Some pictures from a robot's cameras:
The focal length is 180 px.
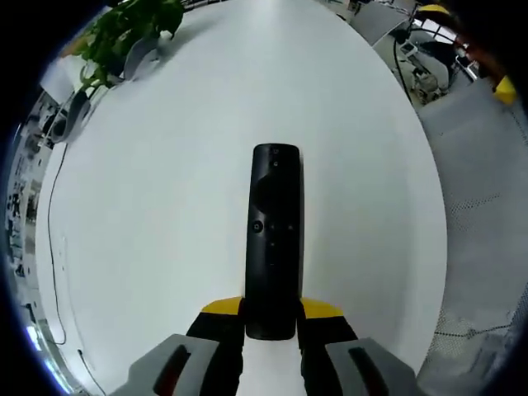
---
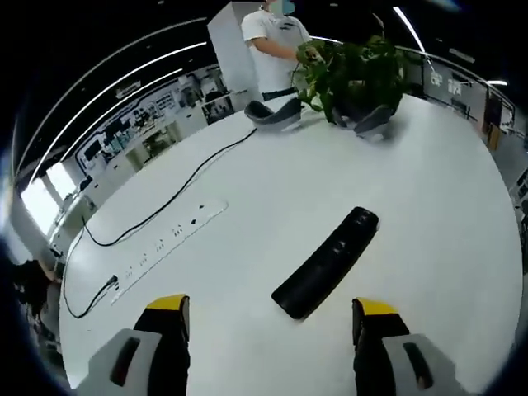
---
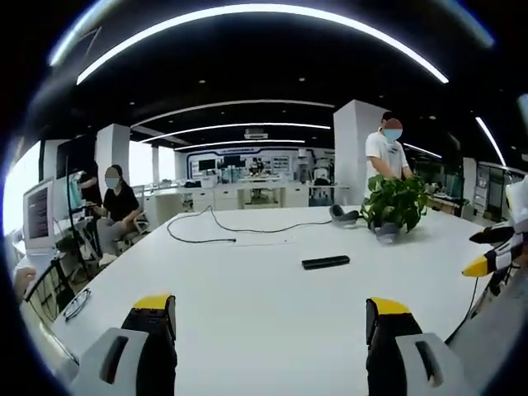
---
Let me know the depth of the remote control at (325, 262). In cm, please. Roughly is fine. 48
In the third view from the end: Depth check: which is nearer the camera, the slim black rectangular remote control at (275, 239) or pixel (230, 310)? pixel (230, 310)
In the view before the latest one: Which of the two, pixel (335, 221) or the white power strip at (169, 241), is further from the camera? white power strip at (169, 241)
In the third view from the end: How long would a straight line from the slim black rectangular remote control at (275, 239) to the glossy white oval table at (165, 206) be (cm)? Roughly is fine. 10
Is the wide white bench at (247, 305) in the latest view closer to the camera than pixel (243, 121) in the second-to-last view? yes
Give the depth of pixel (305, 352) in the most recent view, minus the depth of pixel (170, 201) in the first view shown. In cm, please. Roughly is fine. 7
